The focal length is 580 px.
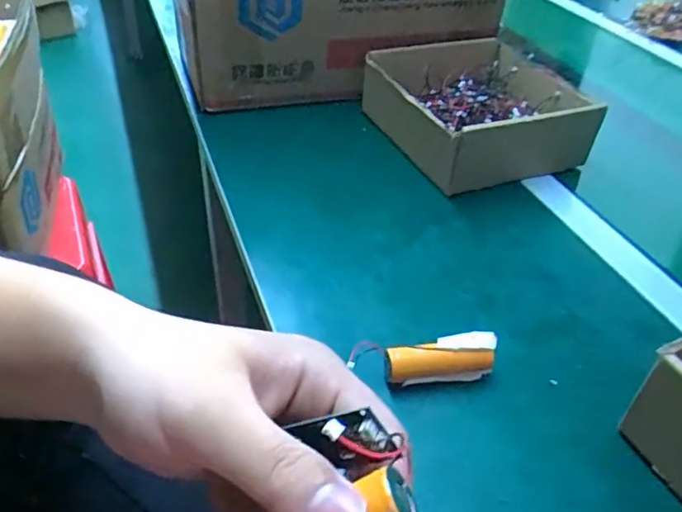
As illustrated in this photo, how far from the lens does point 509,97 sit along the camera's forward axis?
2.244 feet

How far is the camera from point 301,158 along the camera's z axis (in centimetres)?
71.5

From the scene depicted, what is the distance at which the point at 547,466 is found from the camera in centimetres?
35.5

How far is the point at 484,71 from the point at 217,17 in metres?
0.33

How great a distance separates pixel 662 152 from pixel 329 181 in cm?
96.2

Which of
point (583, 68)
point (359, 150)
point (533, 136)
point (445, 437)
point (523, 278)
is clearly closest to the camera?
point (445, 437)

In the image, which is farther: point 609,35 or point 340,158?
point 609,35

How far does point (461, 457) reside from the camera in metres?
0.35

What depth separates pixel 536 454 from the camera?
1.177 feet

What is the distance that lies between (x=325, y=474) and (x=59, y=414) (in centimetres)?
13.5

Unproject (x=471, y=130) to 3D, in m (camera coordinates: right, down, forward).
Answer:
(0.120, -0.116, 0.531)

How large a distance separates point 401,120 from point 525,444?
37.2 centimetres

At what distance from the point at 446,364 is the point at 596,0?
1.19 metres

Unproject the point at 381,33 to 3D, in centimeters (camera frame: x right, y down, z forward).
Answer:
(4.7, -26.3, 67.9)

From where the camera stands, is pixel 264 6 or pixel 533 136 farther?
pixel 264 6

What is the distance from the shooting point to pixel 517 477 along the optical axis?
347 millimetres

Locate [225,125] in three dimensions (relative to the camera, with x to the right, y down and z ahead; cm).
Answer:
(-13.8, -15.6, 68.8)

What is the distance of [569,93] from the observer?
63.6 centimetres

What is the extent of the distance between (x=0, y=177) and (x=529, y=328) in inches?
20.60

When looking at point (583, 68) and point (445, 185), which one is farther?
point (583, 68)

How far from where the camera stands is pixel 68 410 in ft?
0.78

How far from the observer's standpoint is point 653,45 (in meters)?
1.06

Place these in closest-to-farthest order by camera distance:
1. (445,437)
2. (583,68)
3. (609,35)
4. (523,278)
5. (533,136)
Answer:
(445,437)
(523,278)
(533,136)
(609,35)
(583,68)
